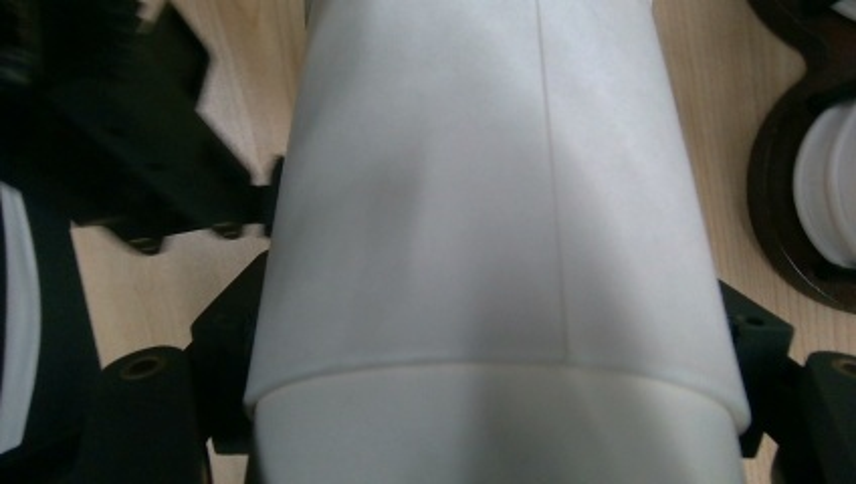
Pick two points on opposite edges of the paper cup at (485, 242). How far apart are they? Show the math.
Physical size ≈ 7.4 cm
Edge pixels: (271, 242), (707, 242)
Size in pixels = 707 - 271 = 436 px
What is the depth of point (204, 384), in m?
0.077
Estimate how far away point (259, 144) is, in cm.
18.7
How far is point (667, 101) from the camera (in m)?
0.080
